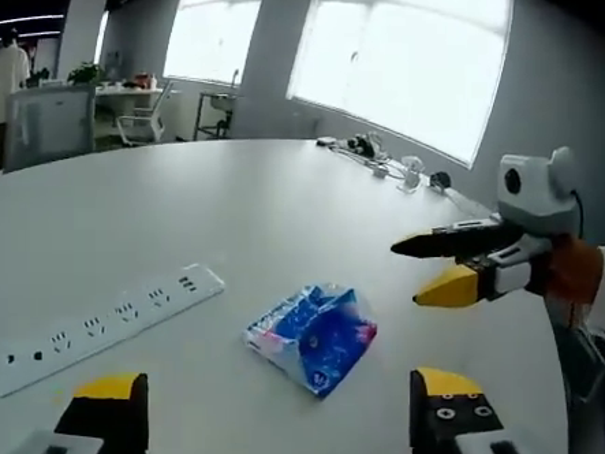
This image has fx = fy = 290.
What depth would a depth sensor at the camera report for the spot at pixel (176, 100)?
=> 3.17 meters.
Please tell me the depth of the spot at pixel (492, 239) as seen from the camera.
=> 0.23 meters.
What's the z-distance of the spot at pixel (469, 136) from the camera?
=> 1.81 meters.
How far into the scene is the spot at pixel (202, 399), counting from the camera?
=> 0.20 meters.
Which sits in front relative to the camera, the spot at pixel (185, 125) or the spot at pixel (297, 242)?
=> The spot at pixel (297, 242).
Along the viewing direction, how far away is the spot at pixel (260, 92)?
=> 2.68 meters.
